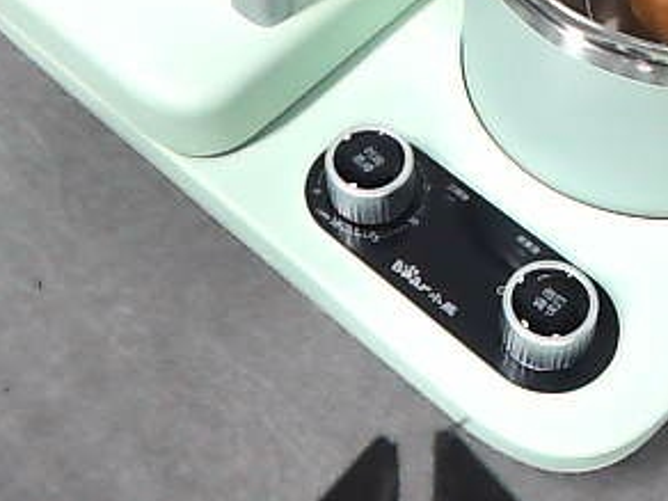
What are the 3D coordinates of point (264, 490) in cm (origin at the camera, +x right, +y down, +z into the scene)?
(-2.6, 9.1, 39.8)

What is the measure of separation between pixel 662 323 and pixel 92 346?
0.747ft

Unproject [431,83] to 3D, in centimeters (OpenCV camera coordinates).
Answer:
(3.9, -6.8, 41.6)

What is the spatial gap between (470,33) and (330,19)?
0.181 ft

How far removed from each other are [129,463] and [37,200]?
133 millimetres

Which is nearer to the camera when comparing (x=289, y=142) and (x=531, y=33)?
(x=531, y=33)

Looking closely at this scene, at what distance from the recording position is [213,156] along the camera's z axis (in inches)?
15.94

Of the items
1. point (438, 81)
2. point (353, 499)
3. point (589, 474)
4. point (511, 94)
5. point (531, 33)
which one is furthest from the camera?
point (438, 81)

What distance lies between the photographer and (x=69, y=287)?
448 mm

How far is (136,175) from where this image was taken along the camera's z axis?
0.473 m

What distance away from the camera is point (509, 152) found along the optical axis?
1.289 feet

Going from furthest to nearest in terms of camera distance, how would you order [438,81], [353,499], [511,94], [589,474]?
[438,81]
[589,474]
[511,94]
[353,499]

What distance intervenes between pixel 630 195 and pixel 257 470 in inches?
6.91

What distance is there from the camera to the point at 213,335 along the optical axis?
1.416 ft

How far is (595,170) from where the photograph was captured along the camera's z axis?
14.25 inches

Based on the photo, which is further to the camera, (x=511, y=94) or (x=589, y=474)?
(x=589, y=474)

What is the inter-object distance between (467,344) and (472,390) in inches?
0.63

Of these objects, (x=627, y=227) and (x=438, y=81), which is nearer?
(x=627, y=227)

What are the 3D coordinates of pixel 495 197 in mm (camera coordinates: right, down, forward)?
(61, -20, 388)

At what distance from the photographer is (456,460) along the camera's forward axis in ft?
0.363

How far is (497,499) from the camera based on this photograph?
10.3 cm

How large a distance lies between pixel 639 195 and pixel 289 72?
0.140 metres

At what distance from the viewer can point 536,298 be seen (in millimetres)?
345
